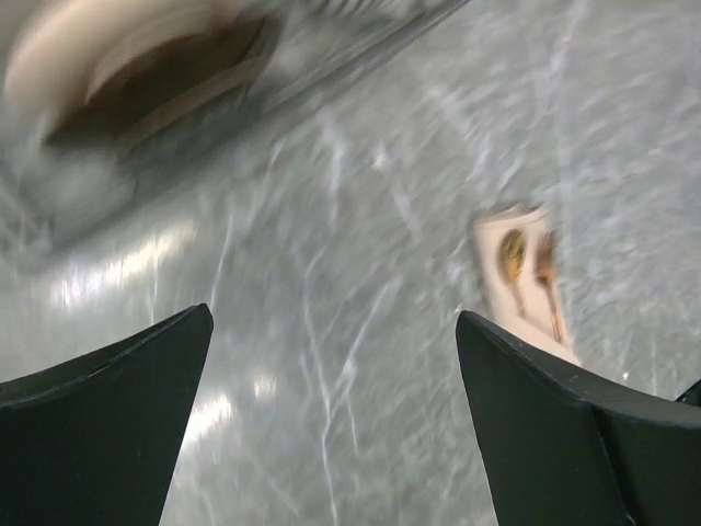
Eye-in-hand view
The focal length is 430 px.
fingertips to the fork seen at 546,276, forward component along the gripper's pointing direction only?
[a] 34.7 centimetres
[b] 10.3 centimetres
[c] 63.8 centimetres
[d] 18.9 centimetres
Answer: d
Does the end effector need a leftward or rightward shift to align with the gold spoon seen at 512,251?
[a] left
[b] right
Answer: b
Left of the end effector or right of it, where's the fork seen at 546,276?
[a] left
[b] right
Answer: b
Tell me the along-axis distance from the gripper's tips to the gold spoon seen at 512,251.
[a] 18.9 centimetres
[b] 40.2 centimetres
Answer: a
